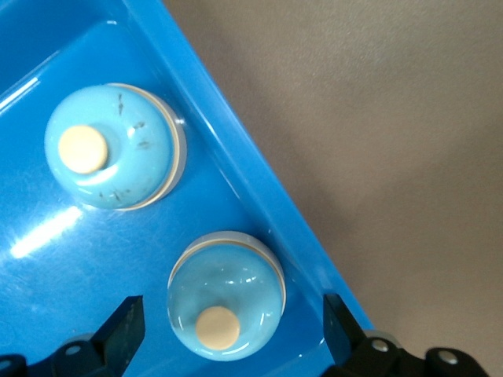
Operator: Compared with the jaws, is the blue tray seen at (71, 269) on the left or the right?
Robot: Left, I think.
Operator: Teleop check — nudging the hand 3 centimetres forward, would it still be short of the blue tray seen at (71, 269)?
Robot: no
